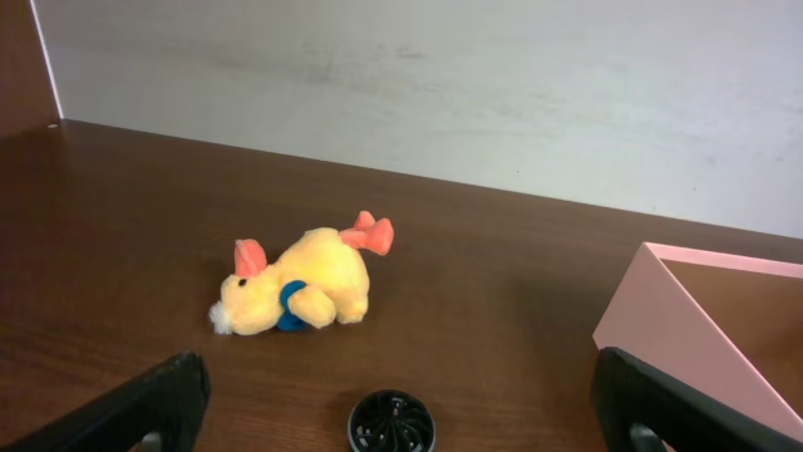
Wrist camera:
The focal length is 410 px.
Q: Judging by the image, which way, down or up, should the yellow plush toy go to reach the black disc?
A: down
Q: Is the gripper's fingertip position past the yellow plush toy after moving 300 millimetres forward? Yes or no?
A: yes
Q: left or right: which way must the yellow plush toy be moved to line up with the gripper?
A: right
